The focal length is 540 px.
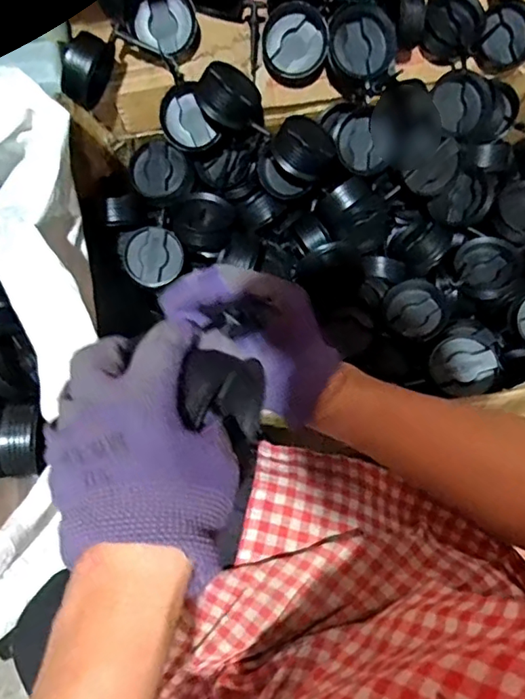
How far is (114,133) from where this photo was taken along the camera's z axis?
2.147 feet

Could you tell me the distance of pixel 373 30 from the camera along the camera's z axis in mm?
606

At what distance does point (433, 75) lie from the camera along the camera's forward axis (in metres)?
0.661

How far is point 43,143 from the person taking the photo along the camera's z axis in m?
0.494

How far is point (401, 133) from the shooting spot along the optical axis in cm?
64.6

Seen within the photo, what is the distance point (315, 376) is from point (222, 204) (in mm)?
387

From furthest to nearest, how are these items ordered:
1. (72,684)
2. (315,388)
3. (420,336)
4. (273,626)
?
(420,336) > (273,626) > (315,388) > (72,684)

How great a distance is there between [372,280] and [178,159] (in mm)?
277

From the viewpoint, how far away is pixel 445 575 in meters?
0.376

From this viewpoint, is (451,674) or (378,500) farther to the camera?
(378,500)

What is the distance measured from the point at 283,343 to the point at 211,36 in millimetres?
476

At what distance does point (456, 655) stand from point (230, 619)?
0.193 meters

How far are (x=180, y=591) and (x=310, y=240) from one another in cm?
50.9

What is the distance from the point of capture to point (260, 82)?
64.2cm

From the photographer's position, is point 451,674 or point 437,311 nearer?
point 451,674

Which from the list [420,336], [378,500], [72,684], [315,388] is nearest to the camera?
[72,684]

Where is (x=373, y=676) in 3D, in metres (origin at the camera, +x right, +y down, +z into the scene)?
(0.053, 0.158, 0.258)

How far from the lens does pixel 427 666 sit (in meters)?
0.240

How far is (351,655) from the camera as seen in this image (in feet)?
1.011

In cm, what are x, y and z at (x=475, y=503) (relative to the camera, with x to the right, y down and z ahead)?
(12.8, 9.3, 32.3)

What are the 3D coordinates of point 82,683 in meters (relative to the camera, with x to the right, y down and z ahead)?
(-0.072, 0.133, 0.213)

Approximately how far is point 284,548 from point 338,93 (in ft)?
1.776

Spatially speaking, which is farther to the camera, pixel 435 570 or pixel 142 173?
pixel 142 173
